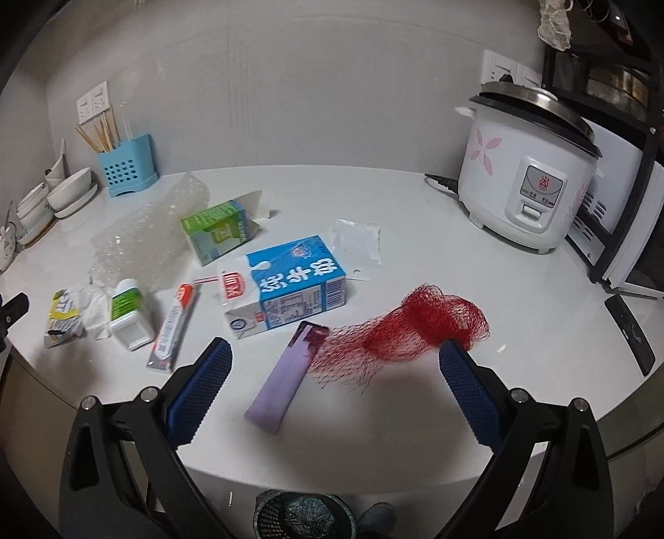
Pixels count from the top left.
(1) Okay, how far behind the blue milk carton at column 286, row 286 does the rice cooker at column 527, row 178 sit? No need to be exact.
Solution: Around 2 inches.
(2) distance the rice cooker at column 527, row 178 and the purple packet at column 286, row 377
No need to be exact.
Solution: Around 14 inches.
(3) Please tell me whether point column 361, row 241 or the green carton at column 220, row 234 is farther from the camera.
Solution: Point column 361, row 241.
